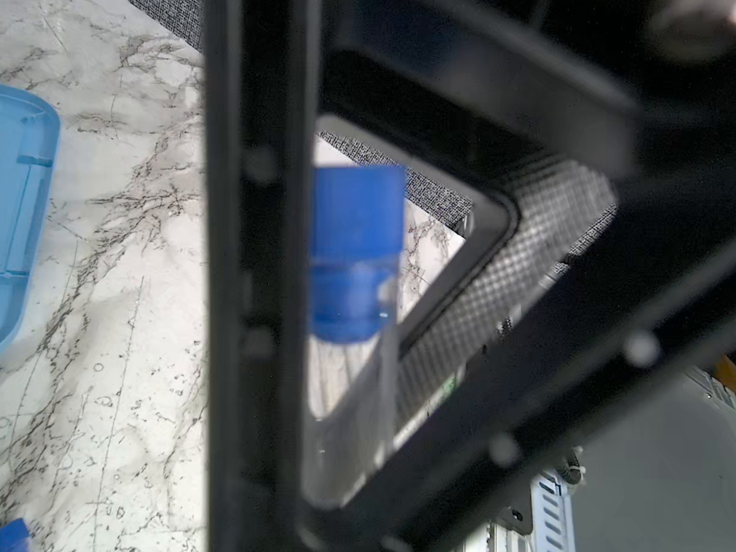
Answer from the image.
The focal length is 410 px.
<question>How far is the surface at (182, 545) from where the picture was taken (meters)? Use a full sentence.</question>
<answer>The surface at (182, 545) is at a depth of 0.23 meters.</answer>
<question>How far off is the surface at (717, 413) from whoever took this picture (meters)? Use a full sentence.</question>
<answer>In camera coordinates, the surface at (717, 413) has a depth of 0.70 meters.</answer>
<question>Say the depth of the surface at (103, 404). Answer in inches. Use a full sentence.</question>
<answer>The camera is separated from the surface at (103, 404) by 10 inches.</answer>
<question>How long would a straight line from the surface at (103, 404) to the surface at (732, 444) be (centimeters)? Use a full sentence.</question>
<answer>distance from the surface at (103, 404) to the surface at (732, 444) is roughly 83 centimeters</answer>
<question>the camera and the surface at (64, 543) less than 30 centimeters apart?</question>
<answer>Yes</answer>
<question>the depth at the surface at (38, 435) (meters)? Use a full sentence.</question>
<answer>From the lens, the surface at (38, 435) is about 0.22 meters away.</answer>
